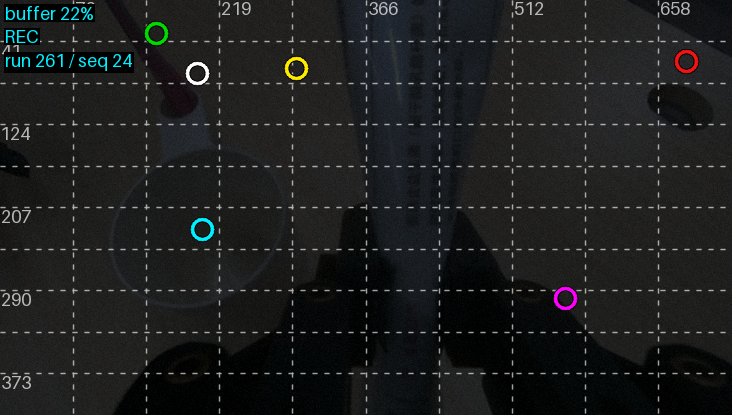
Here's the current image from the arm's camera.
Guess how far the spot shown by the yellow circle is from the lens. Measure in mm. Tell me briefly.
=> Depth: 332 mm.
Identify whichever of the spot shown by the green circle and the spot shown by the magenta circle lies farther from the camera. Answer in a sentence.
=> I think the spot shown by the green circle.
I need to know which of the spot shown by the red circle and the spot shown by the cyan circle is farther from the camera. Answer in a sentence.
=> It's the spot shown by the red circle.
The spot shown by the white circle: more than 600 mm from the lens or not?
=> no
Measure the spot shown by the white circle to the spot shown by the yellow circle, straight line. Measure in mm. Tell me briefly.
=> Around 87 mm, point to point.
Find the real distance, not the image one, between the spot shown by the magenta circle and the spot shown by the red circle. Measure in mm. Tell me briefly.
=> Just about 259 mm.
